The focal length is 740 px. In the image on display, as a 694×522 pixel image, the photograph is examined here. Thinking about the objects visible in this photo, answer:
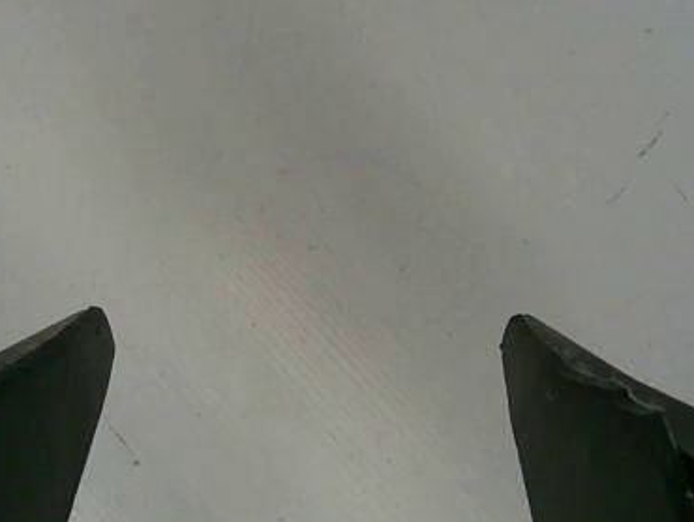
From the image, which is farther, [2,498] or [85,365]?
[85,365]

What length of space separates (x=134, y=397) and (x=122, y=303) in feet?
0.146

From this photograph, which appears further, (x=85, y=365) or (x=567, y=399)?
(x=85, y=365)

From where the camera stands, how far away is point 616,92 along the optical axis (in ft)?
1.353

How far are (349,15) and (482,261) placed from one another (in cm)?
14.9

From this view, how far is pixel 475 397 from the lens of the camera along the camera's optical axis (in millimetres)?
371

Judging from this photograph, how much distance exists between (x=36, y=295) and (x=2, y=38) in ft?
0.425

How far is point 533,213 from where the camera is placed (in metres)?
0.392

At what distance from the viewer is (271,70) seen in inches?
14.90

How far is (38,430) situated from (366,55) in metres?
0.313

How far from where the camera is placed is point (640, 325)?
393 millimetres

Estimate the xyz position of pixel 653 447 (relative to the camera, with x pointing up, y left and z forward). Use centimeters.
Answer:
(-2.1, -3.4, 8.3)

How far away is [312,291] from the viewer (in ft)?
1.198

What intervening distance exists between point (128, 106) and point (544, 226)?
0.224 metres

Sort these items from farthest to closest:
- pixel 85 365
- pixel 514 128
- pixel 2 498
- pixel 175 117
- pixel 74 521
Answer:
pixel 514 128
pixel 175 117
pixel 74 521
pixel 85 365
pixel 2 498

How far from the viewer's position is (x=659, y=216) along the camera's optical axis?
405 millimetres

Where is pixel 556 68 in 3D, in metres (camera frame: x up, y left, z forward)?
(0.107, -0.116, 0.408)

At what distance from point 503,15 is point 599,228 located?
0.422ft

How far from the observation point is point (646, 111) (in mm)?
414

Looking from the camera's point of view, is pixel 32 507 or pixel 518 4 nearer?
pixel 32 507

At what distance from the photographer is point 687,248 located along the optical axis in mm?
405

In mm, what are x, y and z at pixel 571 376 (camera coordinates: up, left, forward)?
(-17, -33, 110)

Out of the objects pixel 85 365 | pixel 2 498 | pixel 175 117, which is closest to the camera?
pixel 2 498
